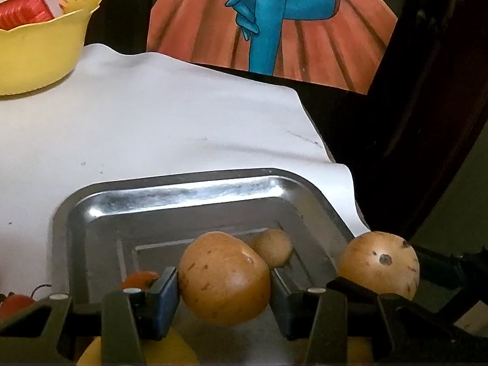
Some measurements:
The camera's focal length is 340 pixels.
| object width the tan round fruit @ [224, 279] | 0.040 m. |
| real distance the small brown fruit @ [273, 246] to the yellow bowl @ [21, 54] | 0.304 m. |
| dist the tan round fruit @ [224, 279] to the steel tray @ [175, 193] | 0.126 m. |
| the tan round fruit @ [224, 279] z-depth | 0.135 m. |
